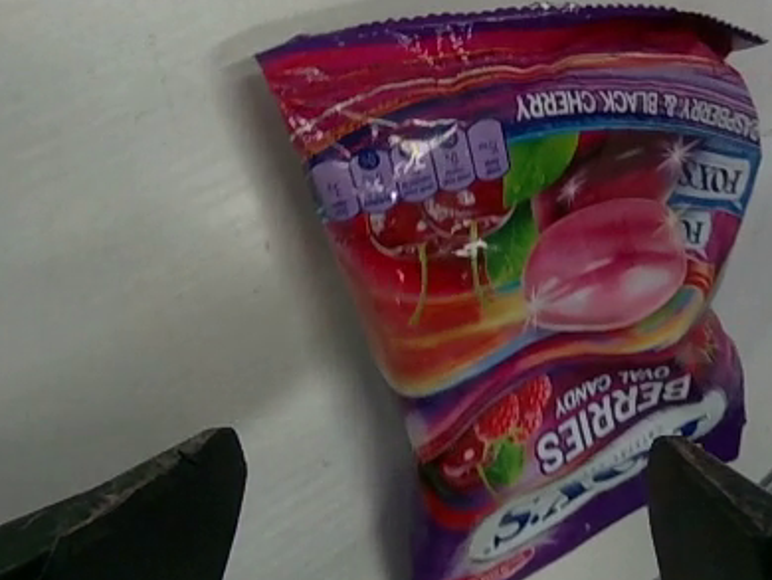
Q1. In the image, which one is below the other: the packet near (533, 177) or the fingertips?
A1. the fingertips

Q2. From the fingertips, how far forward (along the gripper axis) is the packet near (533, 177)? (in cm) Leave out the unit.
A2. 5.8

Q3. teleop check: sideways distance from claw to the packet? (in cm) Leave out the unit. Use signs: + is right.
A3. 1.9

